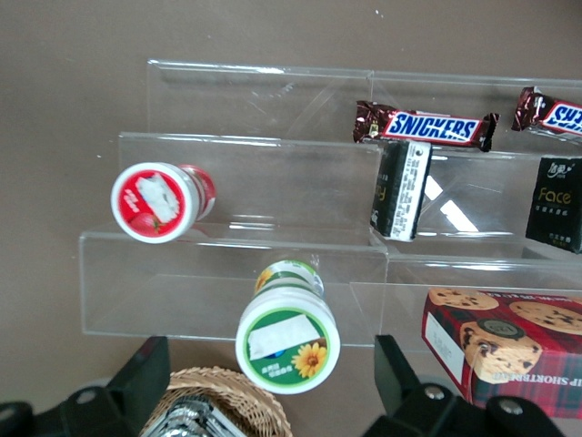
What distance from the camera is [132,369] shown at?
0.11 m

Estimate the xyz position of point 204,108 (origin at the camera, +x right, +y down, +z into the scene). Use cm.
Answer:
(-10.2, -12.3, 39.0)

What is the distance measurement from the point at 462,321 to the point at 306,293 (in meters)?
0.10

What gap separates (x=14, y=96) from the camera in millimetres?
386

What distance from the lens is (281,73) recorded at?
1.262 feet

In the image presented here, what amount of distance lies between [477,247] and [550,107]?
6.13 inches

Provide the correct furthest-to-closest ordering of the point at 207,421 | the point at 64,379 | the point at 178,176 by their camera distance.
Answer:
1. the point at 64,379
2. the point at 207,421
3. the point at 178,176

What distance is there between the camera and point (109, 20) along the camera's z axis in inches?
14.81

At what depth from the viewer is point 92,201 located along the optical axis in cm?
40.3

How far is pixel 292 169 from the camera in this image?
1.058 feet

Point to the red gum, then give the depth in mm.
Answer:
[155, 201], 234 mm

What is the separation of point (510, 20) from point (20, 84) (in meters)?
0.54

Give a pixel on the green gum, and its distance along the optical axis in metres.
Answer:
[288,338], 0.182 metres

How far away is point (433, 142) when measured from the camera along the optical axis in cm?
35.0

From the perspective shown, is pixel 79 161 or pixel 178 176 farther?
pixel 79 161

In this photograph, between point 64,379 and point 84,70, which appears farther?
point 64,379

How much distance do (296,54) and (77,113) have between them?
0.25 m

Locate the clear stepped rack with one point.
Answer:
[228, 182]

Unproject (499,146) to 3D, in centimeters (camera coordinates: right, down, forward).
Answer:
(23.1, -8.2, 39.3)

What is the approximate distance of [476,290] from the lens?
0.26 m
